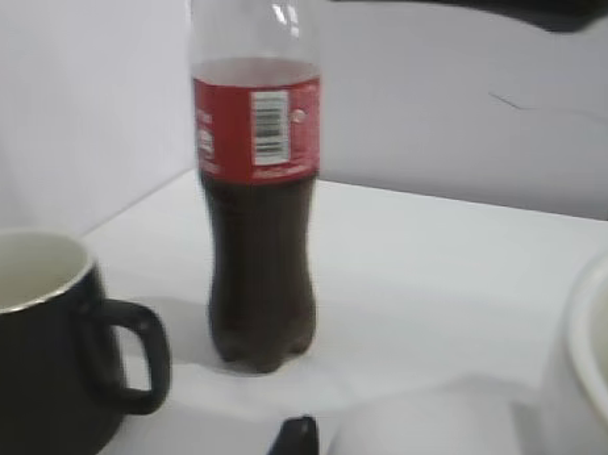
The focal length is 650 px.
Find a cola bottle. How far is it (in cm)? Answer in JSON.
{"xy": [254, 46], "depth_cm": 28.3}
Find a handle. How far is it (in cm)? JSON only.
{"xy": [470, 433], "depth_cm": 8.6}
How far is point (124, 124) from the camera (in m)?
0.534
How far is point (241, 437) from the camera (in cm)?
31.6
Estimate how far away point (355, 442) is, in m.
0.090
